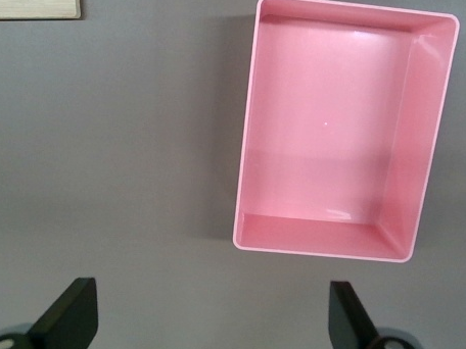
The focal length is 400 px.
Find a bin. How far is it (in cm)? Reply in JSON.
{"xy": [342, 235], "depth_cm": 57.8}
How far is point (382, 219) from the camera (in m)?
0.605
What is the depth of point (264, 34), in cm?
55.8
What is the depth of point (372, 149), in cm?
59.3
